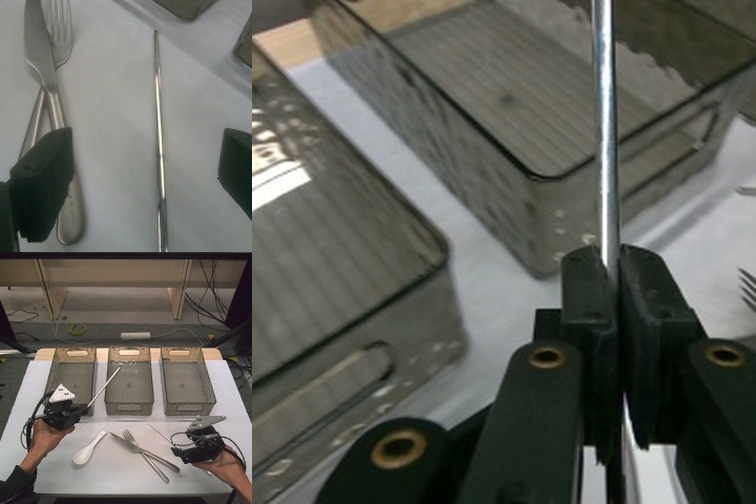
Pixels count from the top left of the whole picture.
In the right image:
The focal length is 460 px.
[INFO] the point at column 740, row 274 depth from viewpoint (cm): 23
